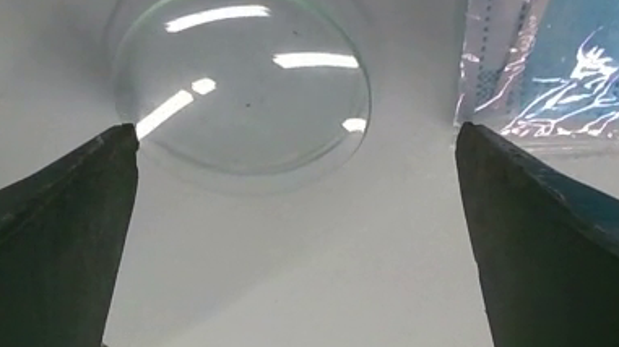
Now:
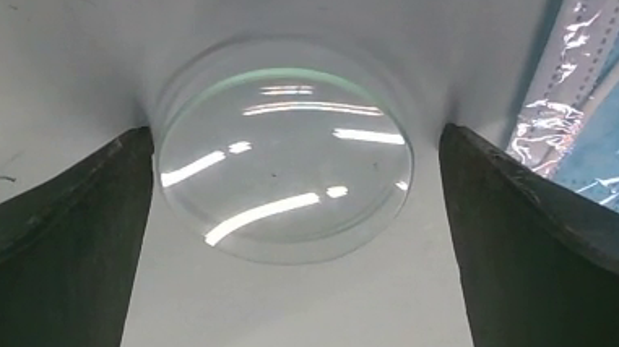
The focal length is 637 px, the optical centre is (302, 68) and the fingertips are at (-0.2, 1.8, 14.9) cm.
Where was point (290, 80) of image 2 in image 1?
out of view
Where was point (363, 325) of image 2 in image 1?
[362, 260]
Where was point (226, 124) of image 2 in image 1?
[184, 60]
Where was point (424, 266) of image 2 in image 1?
[410, 192]
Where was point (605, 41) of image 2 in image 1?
out of view
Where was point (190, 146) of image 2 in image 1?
[155, 86]
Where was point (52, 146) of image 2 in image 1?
[23, 96]
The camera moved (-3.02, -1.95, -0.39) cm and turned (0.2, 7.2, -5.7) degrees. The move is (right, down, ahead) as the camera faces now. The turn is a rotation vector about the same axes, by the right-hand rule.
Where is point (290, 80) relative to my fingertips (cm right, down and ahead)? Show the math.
In image 1: out of view, so can't triangulate
Estimated depth ≈ 14.1 cm
Right of the camera = (x − centre x) × depth / focal length = (290 − 302) × 14.1 / 637 = -0.3 cm
Down from the camera = (y − centre y) × depth / focal length = (80 − 68) × 14.1 / 637 = 0.3 cm
From the fingertips = (right, down, depth) − fingertips = (-0.3, 0.3, 14.1) − (-0.2, 1.8, 14.9) = (-0.1, -1.5, -0.8) cm
Between the fingers? maybe
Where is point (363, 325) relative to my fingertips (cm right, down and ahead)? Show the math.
In image 1: (362, 260)
Lens distortion: small
With the camera's turn undone = (362, 260) rotated by (-0.2, -7.2, 5.7) degrees = (262, 263)
Parallax in x = 262 − 363 = -101 px
Pixels from centre = 262 − 302 = -40 px
Depth = (focal length × move right − pixels from centre × move ahead) / parallax = (637 × (-3.02) − (-40) × (-0.39)) / (-101) = (-1923.74 − 15.6) / (-101) = -1939.34 / (-101) = 19.2 cm
Right of the camera = (x − centre x) × depth / focal length = (363 − 302) × 19.2 / 637 = 1.8 cm
Down from the camera = (y − centre y) × depth / focal length = (325 − 68) × 19.2 / 637 = 7.7 cm
From the fingertips = (right, down, depth) − fingertips = (1.8, 7.7, 19.2) − (-0.2, 1.8, 14.9) = (2.0, 5.9, 4.3) cm
Between the fingers? no
